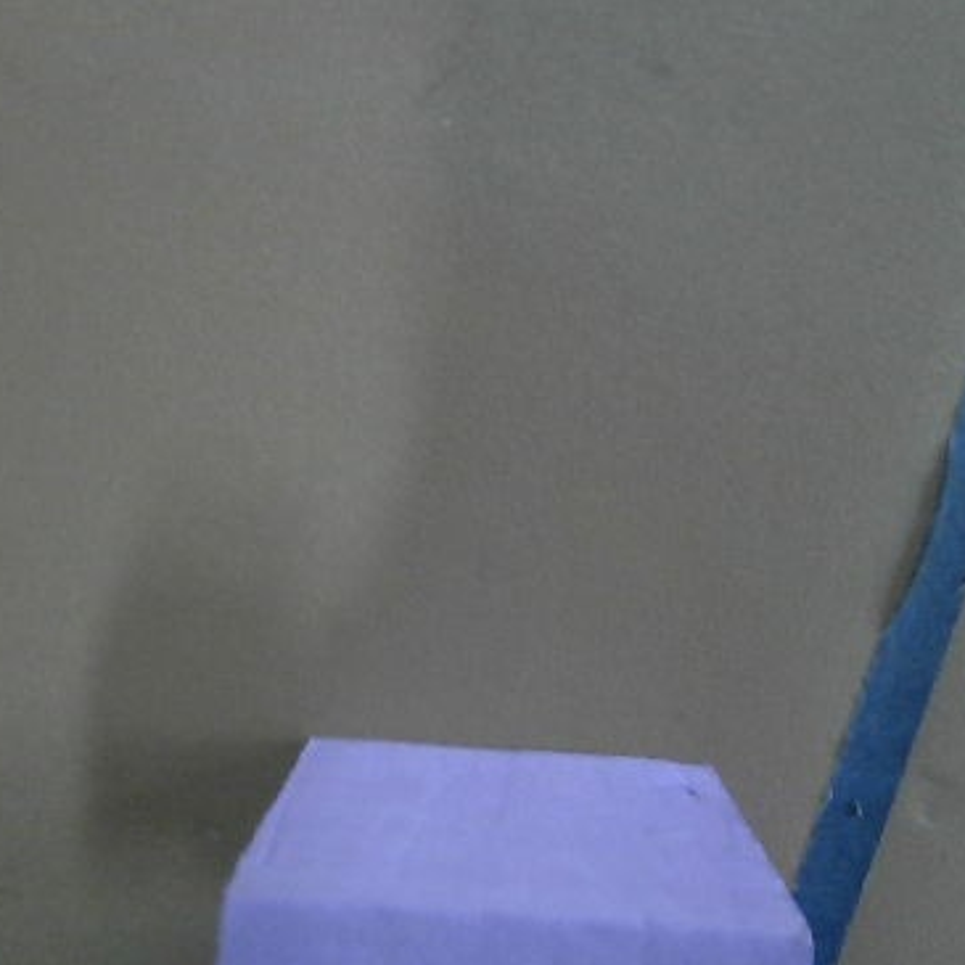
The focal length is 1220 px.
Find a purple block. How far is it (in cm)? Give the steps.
Pixel: (471, 931)
Opposite edges: (223, 927), (805, 927)
Size in pixels = 805 - 223 = 582 px
Real size ≈ 5.8 cm
Distance = focal length · real size / size in pixels = 1220 · 5.8 / 582 = 12.2 cm
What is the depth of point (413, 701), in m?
0.18
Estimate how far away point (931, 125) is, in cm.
17.7
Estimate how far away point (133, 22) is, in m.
0.18
